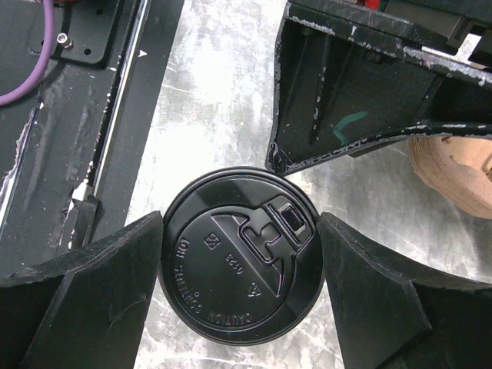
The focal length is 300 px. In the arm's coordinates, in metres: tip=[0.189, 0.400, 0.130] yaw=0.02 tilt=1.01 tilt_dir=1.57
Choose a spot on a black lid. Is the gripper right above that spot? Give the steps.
Black lid: pixel (241, 273)
Spot straight below the gripper: (240, 220)
Offset right in the image ≈ 0.000 m
Offset up in the image ≈ -0.025 m
Image right, in the arm's axes = (cos(yaw), sin(yaw)) = (cos(0.02), sin(0.02)) = (1.000, 0.020)
Image up, in the arm's axes = (-sin(yaw), cos(yaw)) = (-0.020, 1.000)
Move = offset right × image right + offset up × image up = 0.000 × (1.000, 0.020) + (-0.025) × (-0.020, 1.000) = (0.001, -0.025) m
Goal = tip + move = (0.189, 0.400) + (0.001, -0.025) = (0.190, 0.375) m
Distance to move = √(0.001² + (-0.025)²) = 0.025 m
Lined up (within 0.02 m)? 0.025 ≥ 0.02, so no
